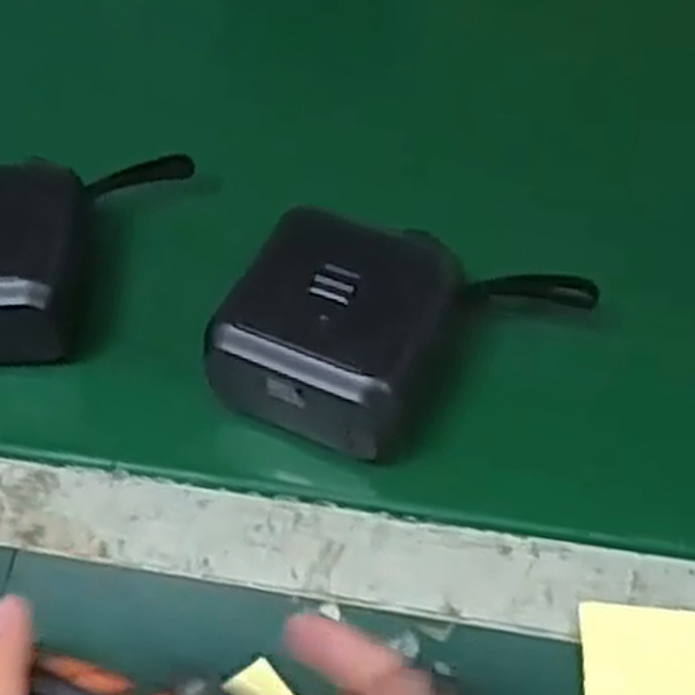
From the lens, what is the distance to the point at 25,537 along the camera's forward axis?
0.434 m

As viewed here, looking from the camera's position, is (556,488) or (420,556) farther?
(556,488)

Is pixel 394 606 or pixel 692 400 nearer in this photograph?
pixel 394 606

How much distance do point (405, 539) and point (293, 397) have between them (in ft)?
0.235

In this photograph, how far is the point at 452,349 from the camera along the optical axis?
0.475 metres

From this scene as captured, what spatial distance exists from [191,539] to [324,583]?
5.6 cm

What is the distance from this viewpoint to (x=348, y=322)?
0.447m

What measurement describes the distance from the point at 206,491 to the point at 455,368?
12.3 centimetres

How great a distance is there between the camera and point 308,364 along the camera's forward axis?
1.419 feet

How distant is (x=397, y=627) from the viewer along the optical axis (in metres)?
0.415

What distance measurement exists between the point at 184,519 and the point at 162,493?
15mm

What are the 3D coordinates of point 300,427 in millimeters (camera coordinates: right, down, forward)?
(-20, 33, 453)

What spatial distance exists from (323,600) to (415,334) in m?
0.112

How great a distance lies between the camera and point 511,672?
0.405 metres

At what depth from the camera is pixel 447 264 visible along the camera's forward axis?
1.520ft

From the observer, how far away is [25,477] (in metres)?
0.450

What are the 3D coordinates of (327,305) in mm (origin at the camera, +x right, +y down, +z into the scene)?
(-9, -18, 454)

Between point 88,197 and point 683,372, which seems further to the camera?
point 683,372

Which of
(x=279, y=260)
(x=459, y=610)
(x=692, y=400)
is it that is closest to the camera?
(x=459, y=610)

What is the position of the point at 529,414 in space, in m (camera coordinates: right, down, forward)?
(0.101, 0.037, 0.618)

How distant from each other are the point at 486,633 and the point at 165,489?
0.456ft

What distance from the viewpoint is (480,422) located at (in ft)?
2.047

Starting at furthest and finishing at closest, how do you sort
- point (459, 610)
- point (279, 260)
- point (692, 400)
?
point (692, 400) > point (279, 260) > point (459, 610)
